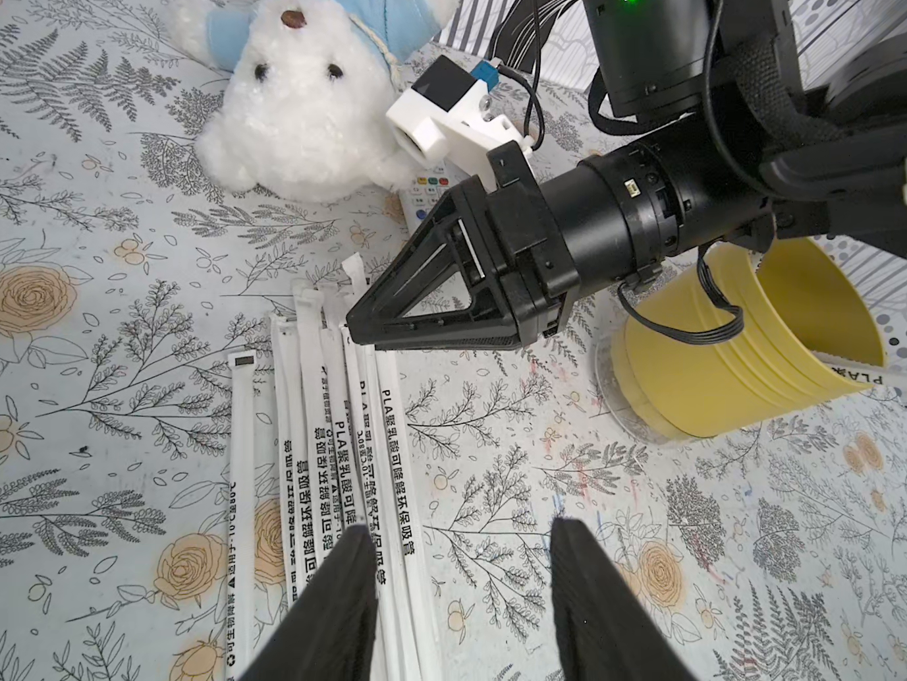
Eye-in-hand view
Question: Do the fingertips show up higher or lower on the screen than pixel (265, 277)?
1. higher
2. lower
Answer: 2

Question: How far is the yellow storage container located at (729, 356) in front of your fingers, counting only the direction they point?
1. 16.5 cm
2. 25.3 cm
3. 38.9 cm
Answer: 1

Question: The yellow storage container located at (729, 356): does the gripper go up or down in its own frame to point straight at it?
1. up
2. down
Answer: 2

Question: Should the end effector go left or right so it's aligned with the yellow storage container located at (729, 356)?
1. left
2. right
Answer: 2

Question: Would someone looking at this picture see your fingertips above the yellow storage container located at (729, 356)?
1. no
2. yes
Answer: 1

